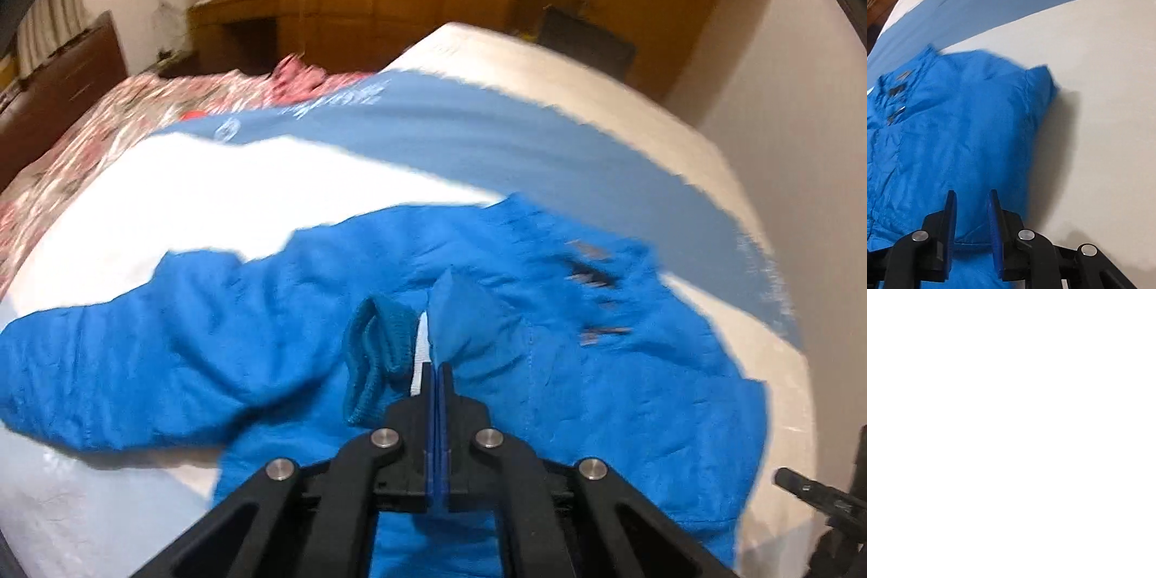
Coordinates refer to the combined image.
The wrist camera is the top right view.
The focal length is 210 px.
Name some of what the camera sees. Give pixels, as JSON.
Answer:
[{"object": "jacket", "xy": [943, 129]}]

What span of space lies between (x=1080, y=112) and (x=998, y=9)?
9.13 inches

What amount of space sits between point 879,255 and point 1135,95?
227mm

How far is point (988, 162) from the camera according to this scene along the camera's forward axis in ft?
0.524

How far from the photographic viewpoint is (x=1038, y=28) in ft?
0.808

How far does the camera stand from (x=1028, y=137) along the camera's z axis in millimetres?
171

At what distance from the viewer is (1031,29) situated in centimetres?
25.1

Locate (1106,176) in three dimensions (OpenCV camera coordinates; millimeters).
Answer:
(85, 27, 169)

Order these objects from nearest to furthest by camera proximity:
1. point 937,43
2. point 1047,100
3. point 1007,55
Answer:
1. point 1047,100
2. point 1007,55
3. point 937,43

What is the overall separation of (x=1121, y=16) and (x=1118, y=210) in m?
0.221

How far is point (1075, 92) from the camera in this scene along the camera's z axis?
0.203 m

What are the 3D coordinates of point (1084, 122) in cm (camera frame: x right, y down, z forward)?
(7.1, -2.1, 19.1)

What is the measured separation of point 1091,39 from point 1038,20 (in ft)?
0.279

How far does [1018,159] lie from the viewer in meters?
0.164

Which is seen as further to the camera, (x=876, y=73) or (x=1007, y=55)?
(x=876, y=73)

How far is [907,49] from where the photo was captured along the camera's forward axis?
1.277 feet

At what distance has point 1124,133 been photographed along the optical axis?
17.1 centimetres

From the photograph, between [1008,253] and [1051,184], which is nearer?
[1008,253]
